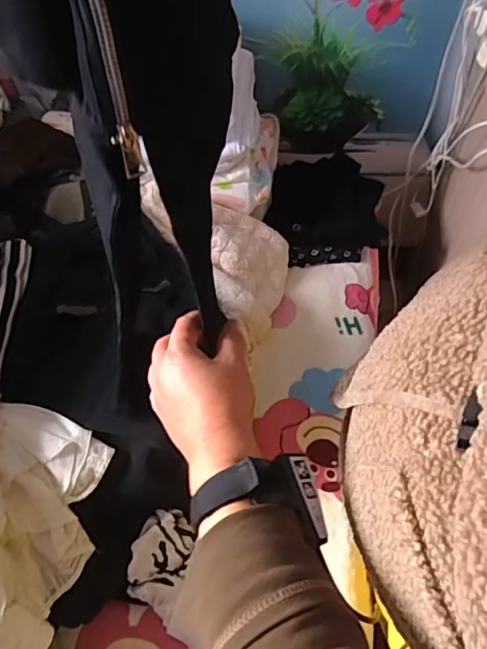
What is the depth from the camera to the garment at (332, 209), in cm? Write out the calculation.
Edges: (264, 222), (378, 222)
True size parallel to the image plane: about 25.1 cm
Size in pixels = 378 - 264 = 114 px
Focal length: about 500 px
Depth = focal length * true size / size in pixels = 500 * 25.1 / 114 = 110.1 cm
